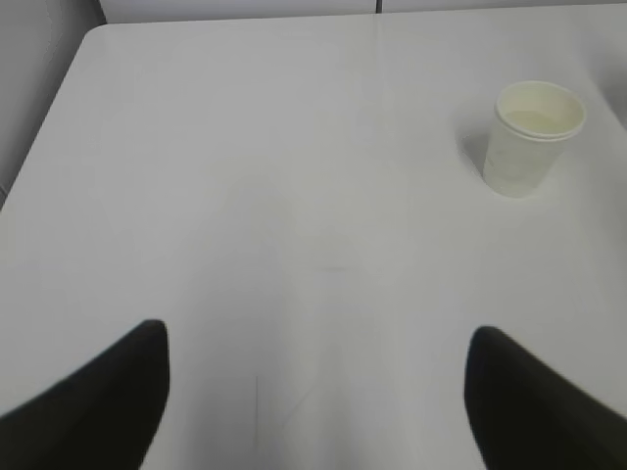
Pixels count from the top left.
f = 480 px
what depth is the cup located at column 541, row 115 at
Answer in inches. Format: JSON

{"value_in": 16.9}

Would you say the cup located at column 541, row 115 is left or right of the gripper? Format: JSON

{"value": "right"}

